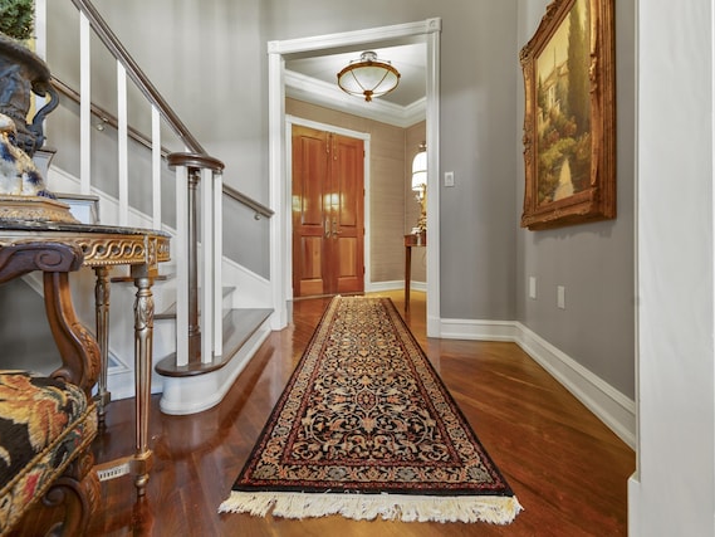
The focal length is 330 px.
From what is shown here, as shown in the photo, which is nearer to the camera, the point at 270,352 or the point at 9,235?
the point at 9,235

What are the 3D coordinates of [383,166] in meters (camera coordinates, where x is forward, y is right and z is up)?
(5.09, 0.39, 1.57)

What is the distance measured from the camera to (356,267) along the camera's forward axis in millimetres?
4868

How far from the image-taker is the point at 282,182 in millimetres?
2609

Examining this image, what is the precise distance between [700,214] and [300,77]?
434cm

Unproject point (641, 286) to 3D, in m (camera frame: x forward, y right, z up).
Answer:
(0.69, 0.57, -0.04)

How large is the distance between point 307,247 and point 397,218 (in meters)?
1.70

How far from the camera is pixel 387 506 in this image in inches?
31.7

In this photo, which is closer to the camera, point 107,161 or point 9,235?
point 9,235

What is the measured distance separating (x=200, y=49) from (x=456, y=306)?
2766 mm

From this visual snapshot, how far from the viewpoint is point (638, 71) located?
2.29 feet

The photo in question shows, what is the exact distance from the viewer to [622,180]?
1.20 meters

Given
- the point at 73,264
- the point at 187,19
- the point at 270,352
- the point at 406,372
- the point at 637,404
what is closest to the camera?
the point at 73,264

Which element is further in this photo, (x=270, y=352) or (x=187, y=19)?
(x=187, y=19)

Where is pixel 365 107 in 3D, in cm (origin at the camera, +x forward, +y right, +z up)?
(474, 9, 232)

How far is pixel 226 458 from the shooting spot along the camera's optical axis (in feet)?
3.23

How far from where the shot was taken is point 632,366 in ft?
3.74

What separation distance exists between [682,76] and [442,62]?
2.14 metres

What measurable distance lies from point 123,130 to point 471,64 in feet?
7.35

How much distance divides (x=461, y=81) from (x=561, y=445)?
2314mm

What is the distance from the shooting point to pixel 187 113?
2441mm

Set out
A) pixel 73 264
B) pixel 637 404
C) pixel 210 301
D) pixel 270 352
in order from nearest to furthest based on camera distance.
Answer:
pixel 73 264, pixel 637 404, pixel 210 301, pixel 270 352

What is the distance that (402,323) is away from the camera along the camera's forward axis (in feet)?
9.25
